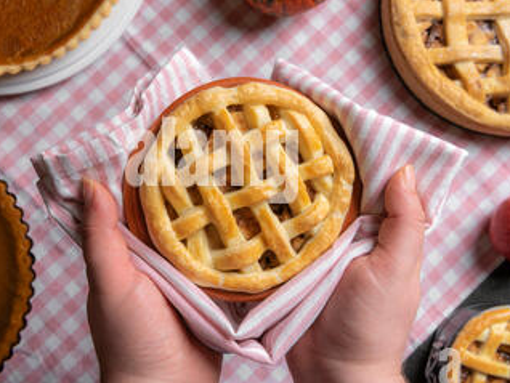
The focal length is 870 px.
The real-world width of the small lattice apple pie seen at x=246, y=186 is close to 13.0 cm.
The small lattice apple pie seen at x=246, y=186 sits 52.8 cm from the camera.
